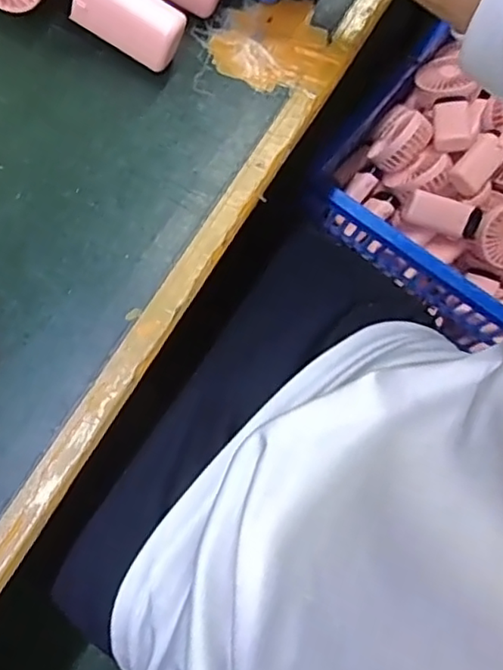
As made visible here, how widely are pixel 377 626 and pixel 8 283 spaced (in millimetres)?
269

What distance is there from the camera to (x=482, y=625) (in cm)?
25.8

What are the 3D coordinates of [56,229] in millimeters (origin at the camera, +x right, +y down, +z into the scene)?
(-131, -72, 373)

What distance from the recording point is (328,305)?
0.579 metres

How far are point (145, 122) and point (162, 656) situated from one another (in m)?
0.364

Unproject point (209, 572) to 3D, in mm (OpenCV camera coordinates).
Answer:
(-35, 154, 424)

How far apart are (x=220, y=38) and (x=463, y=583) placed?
1.197 ft

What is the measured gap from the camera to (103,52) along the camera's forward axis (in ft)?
1.333

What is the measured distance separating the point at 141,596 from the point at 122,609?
0.018m

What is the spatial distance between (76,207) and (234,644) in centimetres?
28.7

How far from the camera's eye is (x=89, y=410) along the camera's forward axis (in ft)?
1.165

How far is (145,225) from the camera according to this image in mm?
385

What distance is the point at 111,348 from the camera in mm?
365

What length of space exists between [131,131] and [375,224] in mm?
439

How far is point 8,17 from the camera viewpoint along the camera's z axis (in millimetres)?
398

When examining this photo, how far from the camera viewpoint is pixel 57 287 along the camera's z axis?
1.203ft

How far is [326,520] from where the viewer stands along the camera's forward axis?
380 mm

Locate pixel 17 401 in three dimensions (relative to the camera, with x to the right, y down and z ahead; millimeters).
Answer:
(-145, 38, 349)
